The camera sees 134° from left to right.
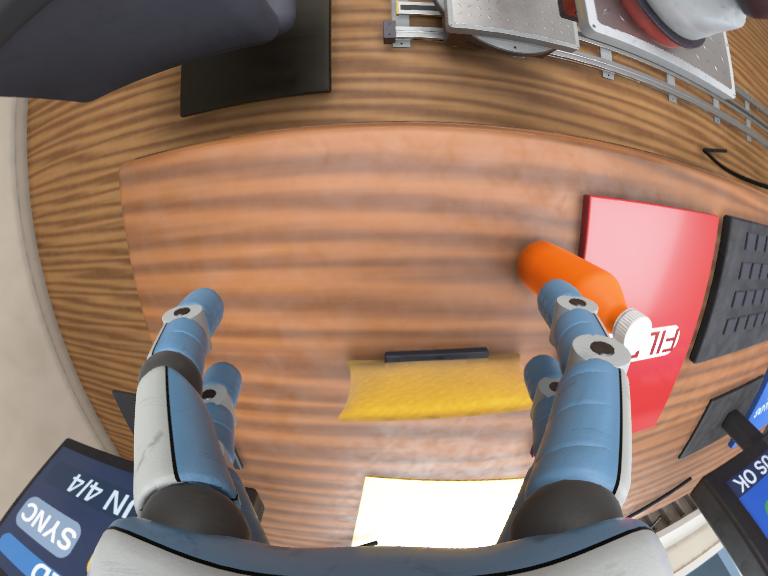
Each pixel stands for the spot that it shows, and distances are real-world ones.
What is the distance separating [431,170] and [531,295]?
0.680 feet

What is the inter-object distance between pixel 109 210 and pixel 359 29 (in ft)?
4.136

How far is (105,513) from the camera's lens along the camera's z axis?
0.262 meters

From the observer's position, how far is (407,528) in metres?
0.585

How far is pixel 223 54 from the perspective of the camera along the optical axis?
82.4 centimetres

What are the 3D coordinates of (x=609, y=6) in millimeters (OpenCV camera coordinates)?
(285, -355, 231)

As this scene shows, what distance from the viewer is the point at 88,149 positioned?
0.954 m

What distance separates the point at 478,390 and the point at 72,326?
2.088 meters

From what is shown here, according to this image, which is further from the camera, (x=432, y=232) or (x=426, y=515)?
(x=426, y=515)

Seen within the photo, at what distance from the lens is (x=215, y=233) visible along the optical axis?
0.372 meters

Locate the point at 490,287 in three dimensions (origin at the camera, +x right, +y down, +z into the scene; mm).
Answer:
(134, -1, 399)

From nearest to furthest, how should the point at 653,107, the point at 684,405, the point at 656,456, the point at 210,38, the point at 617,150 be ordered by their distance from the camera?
the point at 617,150 → the point at 210,38 → the point at 684,405 → the point at 656,456 → the point at 653,107

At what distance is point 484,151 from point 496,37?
0.664m

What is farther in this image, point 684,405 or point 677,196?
point 684,405

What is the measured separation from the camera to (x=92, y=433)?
4.665 feet

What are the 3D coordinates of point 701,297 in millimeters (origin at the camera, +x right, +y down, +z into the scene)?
(568, 17, 390)

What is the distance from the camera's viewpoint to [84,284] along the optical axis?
3.843ft

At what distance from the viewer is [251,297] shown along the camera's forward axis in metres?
0.401

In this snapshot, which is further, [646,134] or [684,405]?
[646,134]

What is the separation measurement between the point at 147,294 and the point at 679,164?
2.748 ft

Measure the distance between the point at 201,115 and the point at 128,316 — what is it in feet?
3.228

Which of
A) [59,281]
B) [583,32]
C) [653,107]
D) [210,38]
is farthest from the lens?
[59,281]

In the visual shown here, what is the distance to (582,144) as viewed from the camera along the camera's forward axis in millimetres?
336
